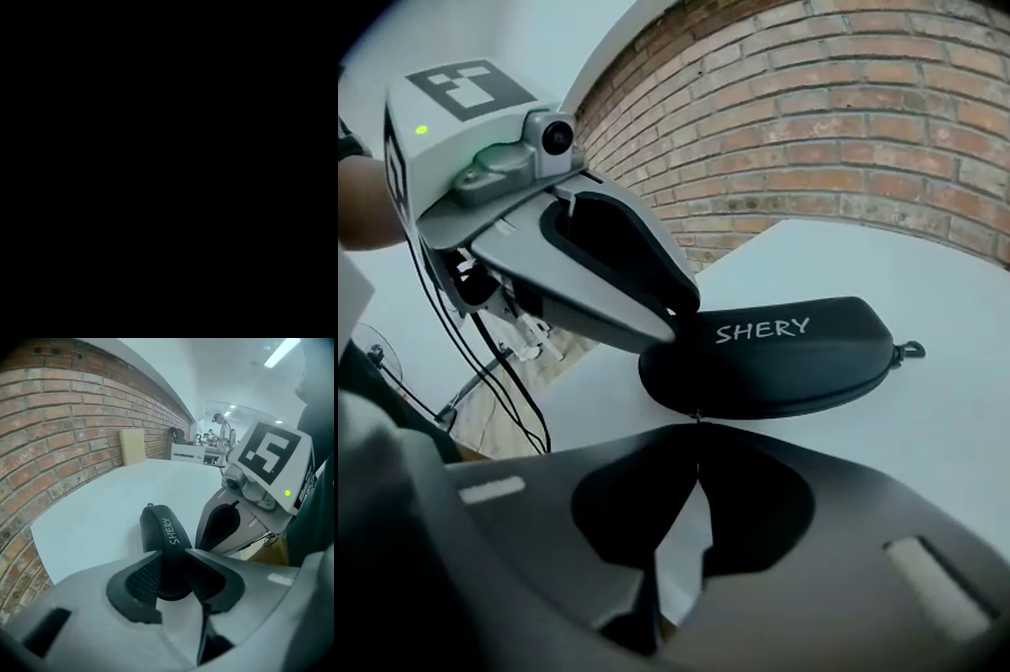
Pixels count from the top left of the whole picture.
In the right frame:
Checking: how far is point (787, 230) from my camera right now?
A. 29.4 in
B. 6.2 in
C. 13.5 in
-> C.
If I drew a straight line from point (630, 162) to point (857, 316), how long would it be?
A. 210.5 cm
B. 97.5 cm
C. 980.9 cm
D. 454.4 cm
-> B.
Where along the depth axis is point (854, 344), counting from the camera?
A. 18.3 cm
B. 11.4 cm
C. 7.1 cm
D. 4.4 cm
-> C.
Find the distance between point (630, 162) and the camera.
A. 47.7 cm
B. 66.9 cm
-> B.
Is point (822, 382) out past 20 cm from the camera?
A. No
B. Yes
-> A.
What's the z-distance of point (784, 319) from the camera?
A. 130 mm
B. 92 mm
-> B.
